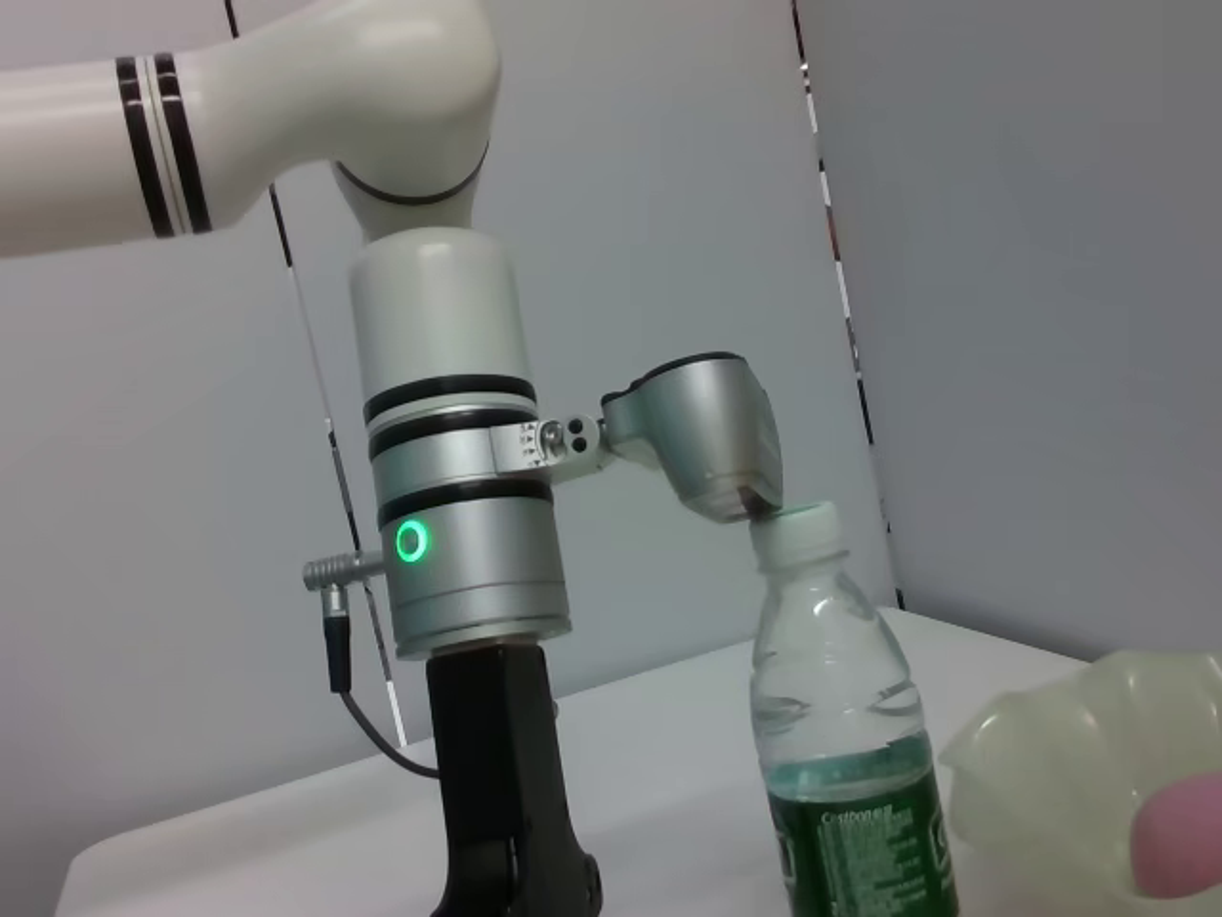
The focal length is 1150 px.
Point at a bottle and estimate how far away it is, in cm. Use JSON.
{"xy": [837, 717], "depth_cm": 38.5}
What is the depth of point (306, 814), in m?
0.720
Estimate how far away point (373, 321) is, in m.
0.390
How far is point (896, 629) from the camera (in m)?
0.849
